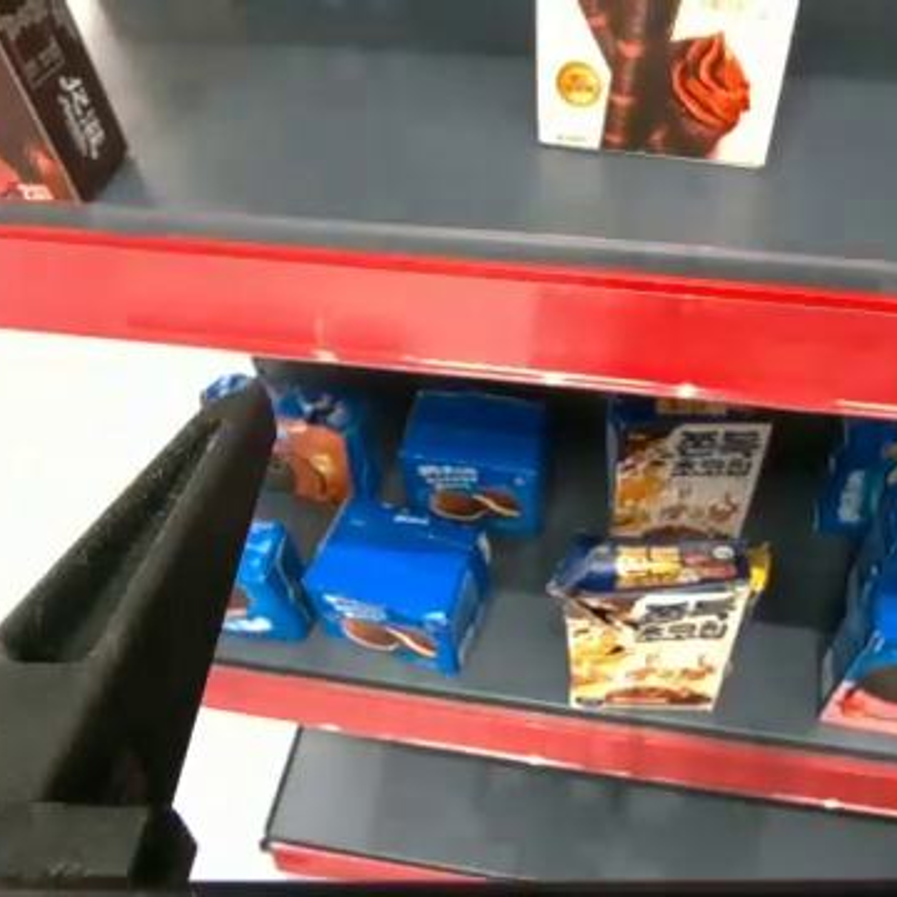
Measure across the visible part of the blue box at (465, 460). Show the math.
Actual span ~ 10.3 cm
Edge pixels: (401, 455), (543, 467)
Span in the image = sqrt((543 - 401)**2 + (467 - 455)**2) = 143 px
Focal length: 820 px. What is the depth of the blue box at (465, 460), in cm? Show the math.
Depth = focal length * actual span / span in the image = 820 * 10.3 / 143 = 59.1 cm
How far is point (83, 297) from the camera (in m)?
0.271
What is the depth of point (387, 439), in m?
0.661
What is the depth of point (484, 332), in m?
0.249
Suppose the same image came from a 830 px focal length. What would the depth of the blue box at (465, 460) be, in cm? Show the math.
Depth = focal length * actual span / span in the image = 830 * 10.3 / 143 = 59.8 cm
